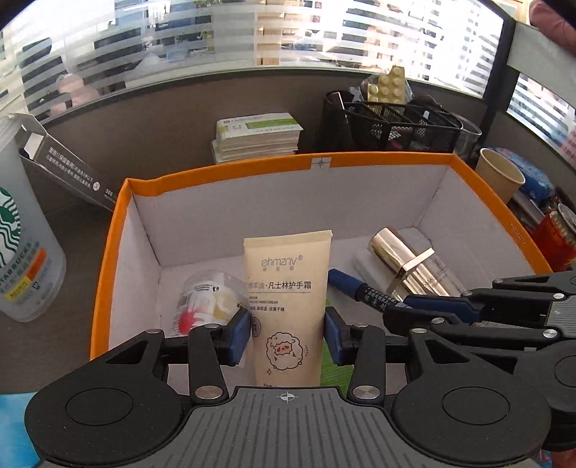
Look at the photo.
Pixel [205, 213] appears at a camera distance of 7.7 inches.
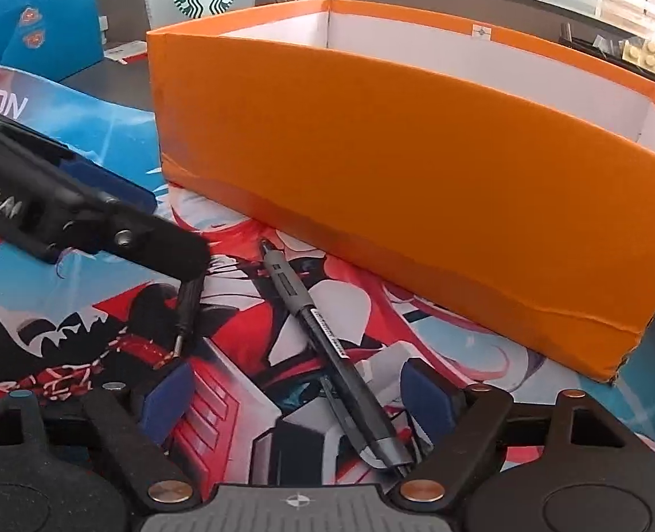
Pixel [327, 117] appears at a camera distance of 6.7 inches.
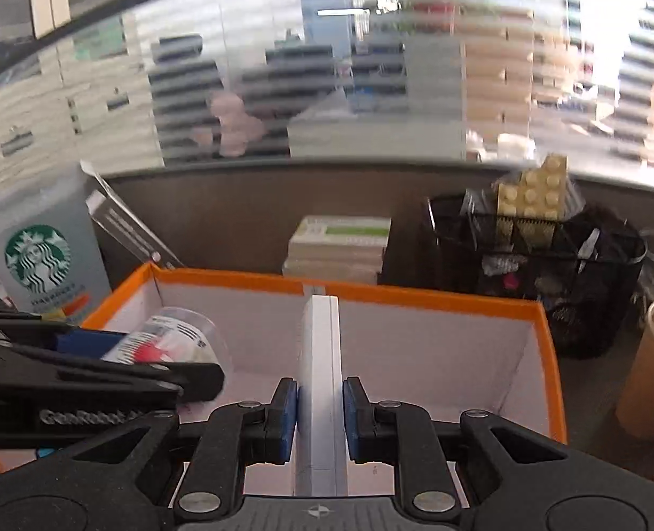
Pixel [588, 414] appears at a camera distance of 10.1 inches.
